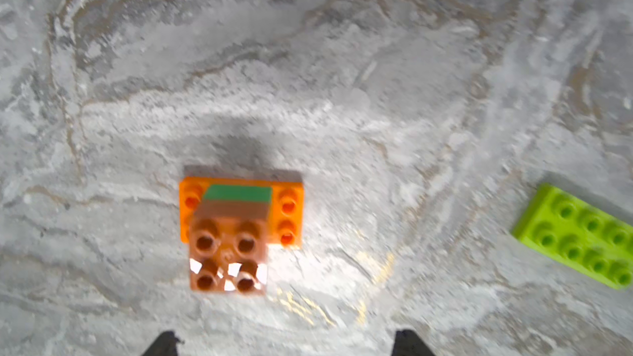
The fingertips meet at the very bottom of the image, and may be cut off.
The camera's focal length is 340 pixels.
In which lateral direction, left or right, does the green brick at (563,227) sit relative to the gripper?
right
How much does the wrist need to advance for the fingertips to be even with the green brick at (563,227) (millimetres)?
80
